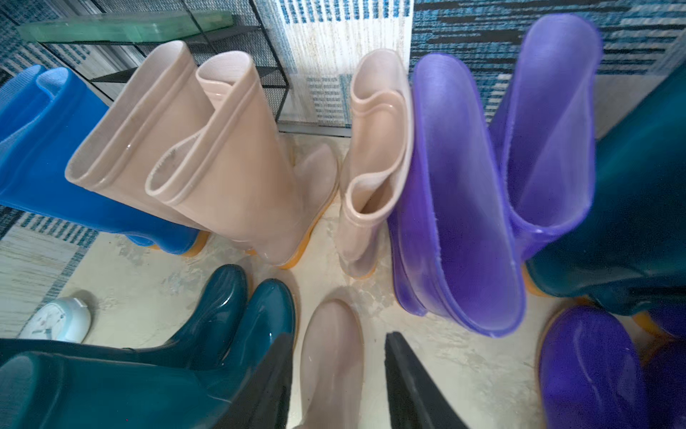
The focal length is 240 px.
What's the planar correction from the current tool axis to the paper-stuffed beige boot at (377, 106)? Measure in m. right by 0.029 m, up by 0.072 m
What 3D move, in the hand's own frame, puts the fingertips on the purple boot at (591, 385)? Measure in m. right by 0.268 m, down by 0.179 m, forward by 0.092 m
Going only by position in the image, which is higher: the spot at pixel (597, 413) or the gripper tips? the gripper tips
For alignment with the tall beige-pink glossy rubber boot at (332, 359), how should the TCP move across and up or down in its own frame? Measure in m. left by 0.010 m, down by 0.212 m
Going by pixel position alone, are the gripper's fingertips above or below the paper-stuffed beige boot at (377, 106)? below
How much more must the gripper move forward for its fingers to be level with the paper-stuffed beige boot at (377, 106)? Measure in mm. 149 mm
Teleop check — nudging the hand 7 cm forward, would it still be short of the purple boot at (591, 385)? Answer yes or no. yes
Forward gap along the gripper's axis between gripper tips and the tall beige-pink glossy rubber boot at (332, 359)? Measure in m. 0.138 m
